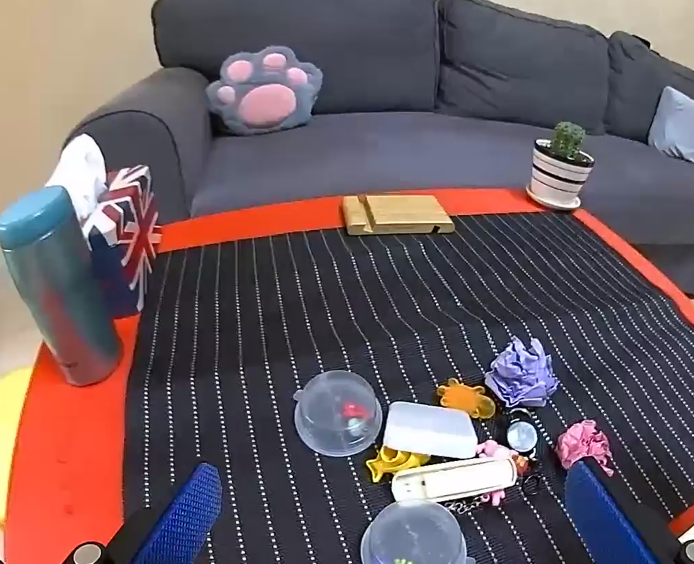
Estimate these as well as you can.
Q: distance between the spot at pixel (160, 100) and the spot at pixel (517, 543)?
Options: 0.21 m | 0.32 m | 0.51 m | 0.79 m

0.79 m

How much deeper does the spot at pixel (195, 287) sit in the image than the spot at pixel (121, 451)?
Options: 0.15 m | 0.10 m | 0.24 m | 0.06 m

0.15 m

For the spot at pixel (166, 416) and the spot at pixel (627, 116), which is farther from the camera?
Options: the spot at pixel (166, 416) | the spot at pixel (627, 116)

the spot at pixel (627, 116)

